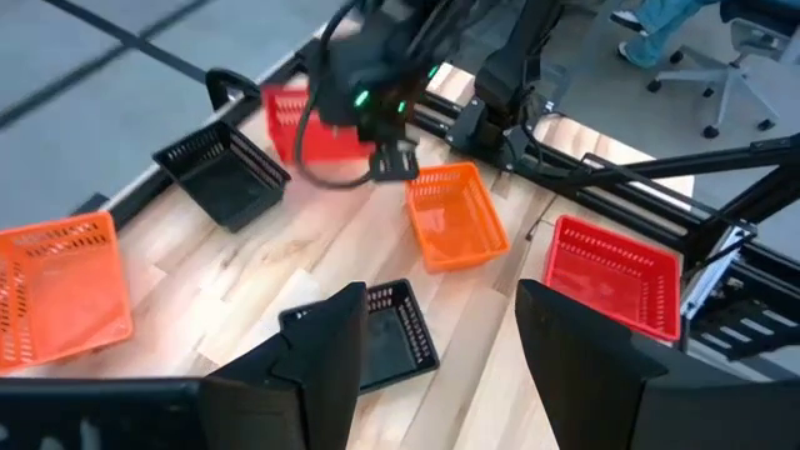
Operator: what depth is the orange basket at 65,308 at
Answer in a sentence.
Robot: That's 46.0 centimeters.
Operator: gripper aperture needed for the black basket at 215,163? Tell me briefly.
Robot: Something like 11.4 centimeters.
